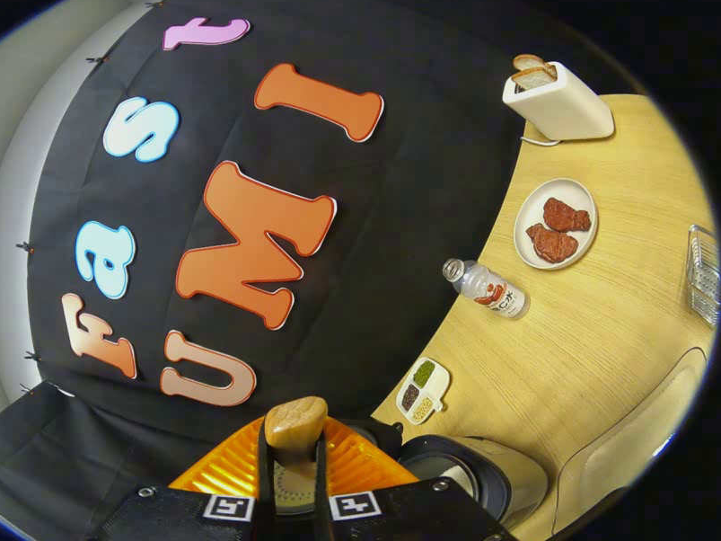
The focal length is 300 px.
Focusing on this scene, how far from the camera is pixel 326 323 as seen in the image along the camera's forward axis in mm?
719

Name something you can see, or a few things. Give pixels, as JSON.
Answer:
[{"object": "open pot", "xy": [465, 479]}]

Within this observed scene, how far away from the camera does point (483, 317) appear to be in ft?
1.992

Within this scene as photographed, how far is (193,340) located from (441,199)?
77.6 cm

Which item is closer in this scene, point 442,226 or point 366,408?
point 442,226

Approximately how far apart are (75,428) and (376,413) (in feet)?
3.679

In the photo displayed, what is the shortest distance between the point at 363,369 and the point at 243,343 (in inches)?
13.68

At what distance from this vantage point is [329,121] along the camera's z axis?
0.590 metres

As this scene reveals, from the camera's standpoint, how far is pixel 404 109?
605 millimetres

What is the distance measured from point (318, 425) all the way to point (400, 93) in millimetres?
762

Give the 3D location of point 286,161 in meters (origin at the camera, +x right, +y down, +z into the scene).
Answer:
(-0.153, -0.284, 0.598)

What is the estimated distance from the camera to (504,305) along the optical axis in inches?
18.42

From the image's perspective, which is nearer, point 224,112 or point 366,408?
point 224,112

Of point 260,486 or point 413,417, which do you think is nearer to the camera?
point 260,486

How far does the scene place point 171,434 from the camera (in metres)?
0.732

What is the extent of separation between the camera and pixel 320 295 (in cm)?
69.3

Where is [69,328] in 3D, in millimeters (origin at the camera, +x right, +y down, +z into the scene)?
(-964, 213, 579)

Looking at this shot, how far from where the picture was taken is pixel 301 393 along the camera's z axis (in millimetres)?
781
